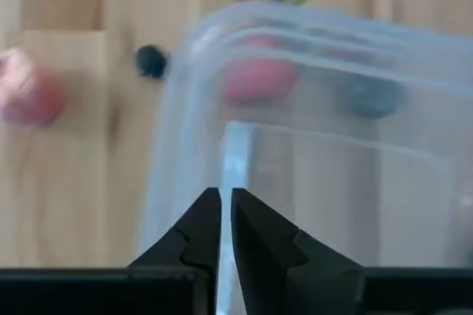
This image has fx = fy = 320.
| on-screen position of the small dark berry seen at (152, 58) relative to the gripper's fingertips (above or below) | above |
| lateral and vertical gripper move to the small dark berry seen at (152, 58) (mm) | left: 32, then up: 45 |
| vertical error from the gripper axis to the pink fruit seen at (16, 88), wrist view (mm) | up: 34 |
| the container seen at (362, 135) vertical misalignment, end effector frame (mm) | up: 8 |
